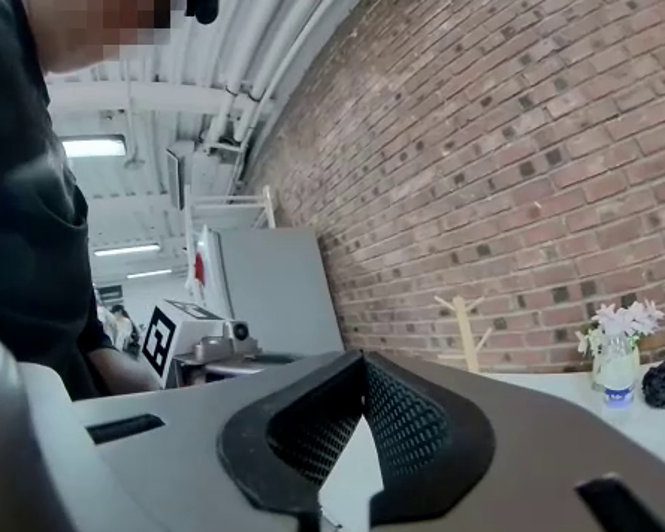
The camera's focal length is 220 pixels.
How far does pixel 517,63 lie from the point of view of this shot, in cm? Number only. 35.1
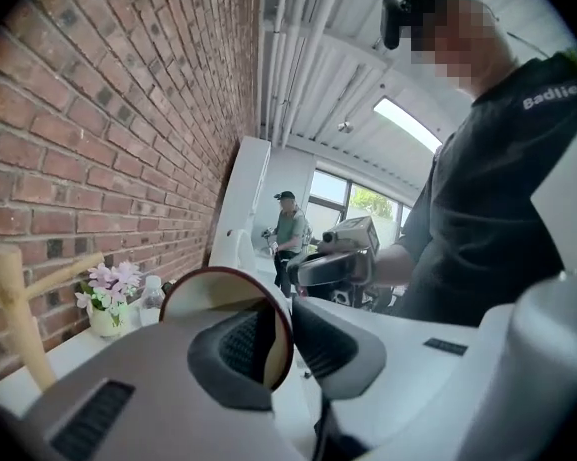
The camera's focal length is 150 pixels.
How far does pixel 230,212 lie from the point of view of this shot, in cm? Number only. 123.6
